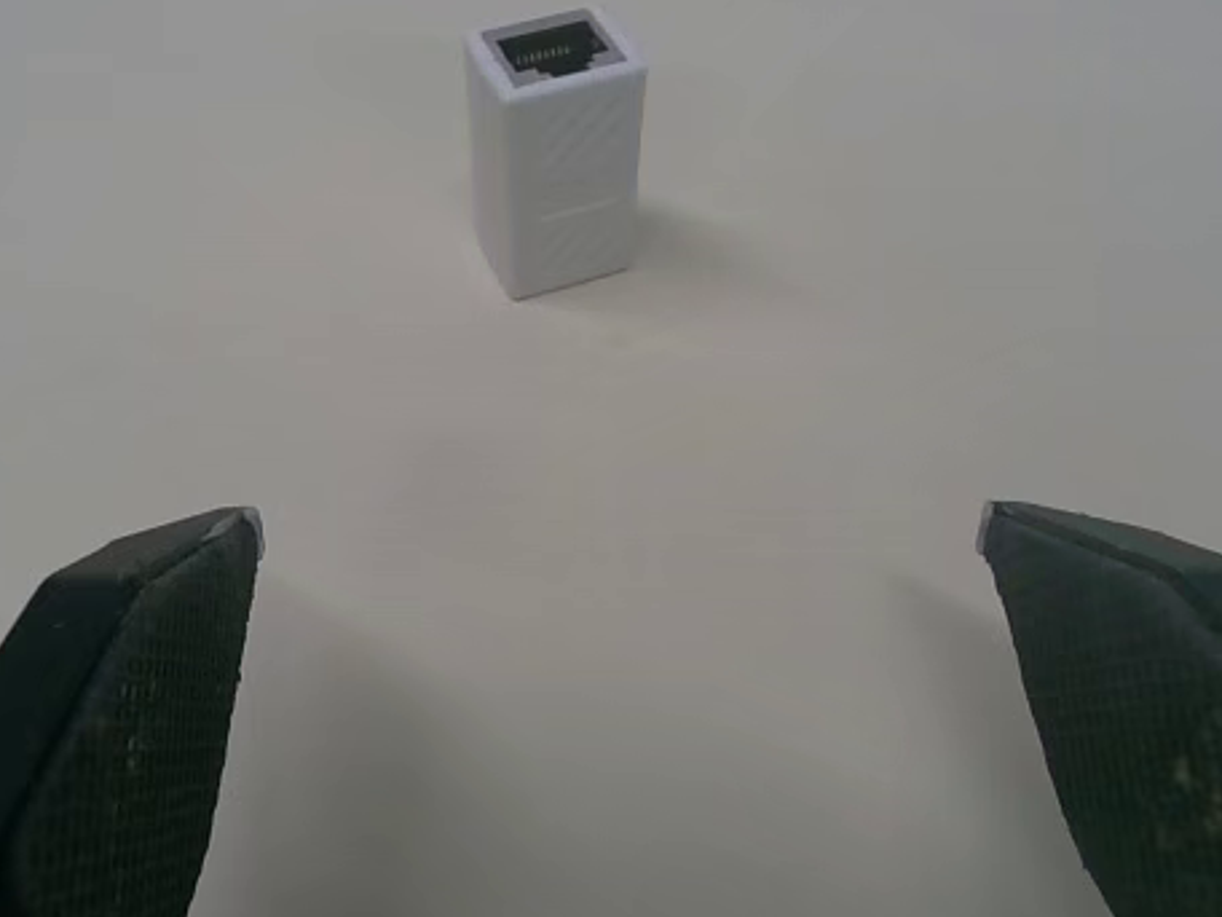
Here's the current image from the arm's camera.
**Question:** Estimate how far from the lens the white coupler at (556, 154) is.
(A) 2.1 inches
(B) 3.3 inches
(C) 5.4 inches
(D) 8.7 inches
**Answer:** (C) 5.4 inches

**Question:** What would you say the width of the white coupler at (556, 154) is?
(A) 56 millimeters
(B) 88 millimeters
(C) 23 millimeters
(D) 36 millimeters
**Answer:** (C) 23 millimeters

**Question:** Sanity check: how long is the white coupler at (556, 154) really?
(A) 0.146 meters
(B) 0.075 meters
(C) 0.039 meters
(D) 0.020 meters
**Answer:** (C) 0.039 meters

